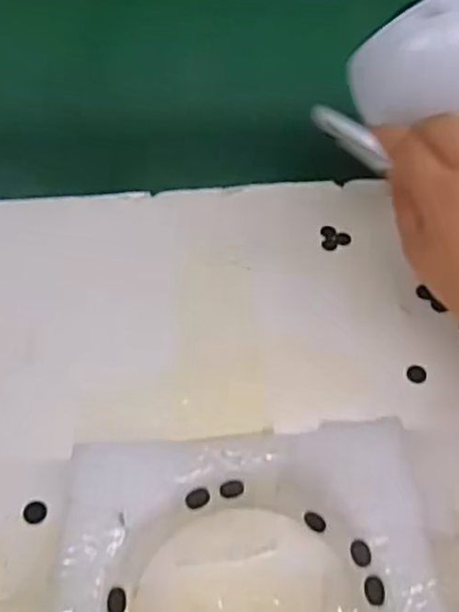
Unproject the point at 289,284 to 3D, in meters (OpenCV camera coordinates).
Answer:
(0.035, -0.015, 0.394)

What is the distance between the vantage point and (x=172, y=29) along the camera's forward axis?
1.238 m

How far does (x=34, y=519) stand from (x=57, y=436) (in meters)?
0.038

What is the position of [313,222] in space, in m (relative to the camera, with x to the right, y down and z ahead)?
(0.053, -0.054, 0.416)

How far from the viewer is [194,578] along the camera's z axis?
313 mm

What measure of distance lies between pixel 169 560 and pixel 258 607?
42mm

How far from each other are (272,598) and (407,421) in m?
0.105

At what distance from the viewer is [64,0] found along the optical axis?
3.883 feet

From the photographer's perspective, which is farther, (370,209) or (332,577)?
(370,209)

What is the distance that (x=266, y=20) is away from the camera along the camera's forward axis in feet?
3.945

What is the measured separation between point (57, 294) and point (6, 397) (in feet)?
0.196

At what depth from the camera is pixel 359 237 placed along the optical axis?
411 mm

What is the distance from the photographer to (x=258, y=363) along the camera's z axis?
36.8 cm

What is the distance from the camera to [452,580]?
31.4 centimetres

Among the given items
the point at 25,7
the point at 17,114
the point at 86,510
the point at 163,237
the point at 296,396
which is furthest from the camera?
the point at 17,114

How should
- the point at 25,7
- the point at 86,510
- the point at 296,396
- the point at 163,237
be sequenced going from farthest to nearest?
the point at 25,7, the point at 163,237, the point at 296,396, the point at 86,510

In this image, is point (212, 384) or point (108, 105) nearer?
point (212, 384)

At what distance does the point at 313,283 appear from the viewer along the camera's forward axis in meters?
0.395

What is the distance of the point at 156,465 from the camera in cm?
29.9

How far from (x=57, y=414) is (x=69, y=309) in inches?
2.28

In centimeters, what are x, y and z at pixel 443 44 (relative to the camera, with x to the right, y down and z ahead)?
(11.3, -13.8, 33.8)

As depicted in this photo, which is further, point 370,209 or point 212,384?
point 370,209
